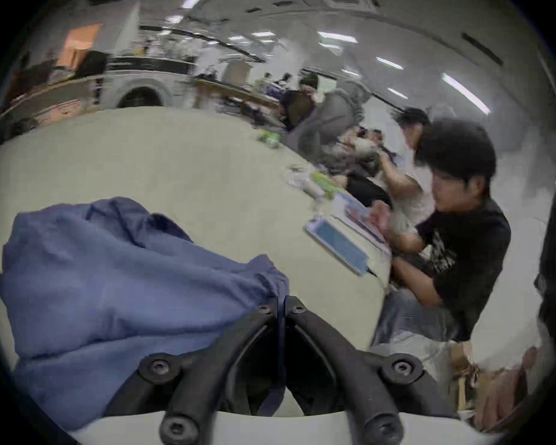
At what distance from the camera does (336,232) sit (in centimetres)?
34.9

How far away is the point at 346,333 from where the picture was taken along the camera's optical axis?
0.606ft

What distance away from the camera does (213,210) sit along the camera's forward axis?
24.6cm

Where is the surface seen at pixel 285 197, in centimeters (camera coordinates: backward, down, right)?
(-37.2, -5.5, 1.7)

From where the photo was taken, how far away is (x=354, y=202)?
1.808 feet

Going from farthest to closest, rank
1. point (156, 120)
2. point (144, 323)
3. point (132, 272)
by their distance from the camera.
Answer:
1. point (156, 120)
2. point (132, 272)
3. point (144, 323)

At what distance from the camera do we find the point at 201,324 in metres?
0.105

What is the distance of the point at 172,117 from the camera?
50.2 cm

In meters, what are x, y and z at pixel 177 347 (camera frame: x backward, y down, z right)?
(-0.088, 0.091, -0.073)

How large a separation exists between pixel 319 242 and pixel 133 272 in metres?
0.278

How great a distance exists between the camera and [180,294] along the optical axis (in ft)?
0.378

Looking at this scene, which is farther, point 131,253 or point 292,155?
point 292,155

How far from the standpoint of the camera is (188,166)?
30.2 centimetres

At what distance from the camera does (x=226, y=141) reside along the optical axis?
0.487 m

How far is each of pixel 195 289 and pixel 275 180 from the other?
0.336m

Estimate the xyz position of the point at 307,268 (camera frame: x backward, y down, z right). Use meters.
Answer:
(-0.246, 0.068, 0.044)

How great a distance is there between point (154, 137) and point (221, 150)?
0.190 meters

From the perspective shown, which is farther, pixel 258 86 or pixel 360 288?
pixel 258 86

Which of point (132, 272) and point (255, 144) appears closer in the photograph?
point (132, 272)

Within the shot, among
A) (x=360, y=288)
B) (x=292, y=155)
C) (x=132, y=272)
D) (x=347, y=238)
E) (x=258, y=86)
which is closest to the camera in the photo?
(x=132, y=272)

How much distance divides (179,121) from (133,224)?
559 millimetres

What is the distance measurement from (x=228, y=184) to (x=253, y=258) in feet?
0.552

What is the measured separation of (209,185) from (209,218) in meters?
0.085
